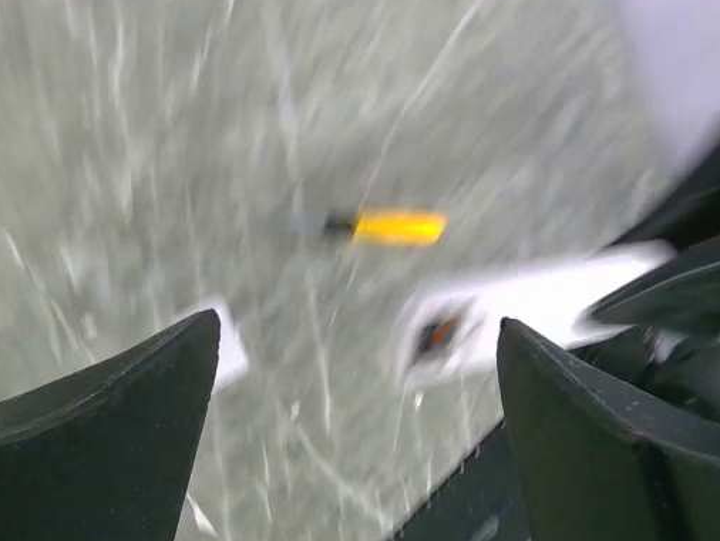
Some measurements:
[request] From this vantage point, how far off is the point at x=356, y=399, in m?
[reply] Around 0.412m.
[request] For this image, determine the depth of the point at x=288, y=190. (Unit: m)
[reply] Close to 0.382m.
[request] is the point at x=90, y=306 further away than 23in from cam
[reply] No
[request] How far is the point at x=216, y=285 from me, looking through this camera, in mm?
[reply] The camera is 357mm from the point at x=216, y=285.
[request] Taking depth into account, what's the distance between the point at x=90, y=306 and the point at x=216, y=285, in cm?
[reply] It's about 7.3cm.
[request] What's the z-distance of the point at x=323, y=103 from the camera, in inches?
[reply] That's 15.6in.
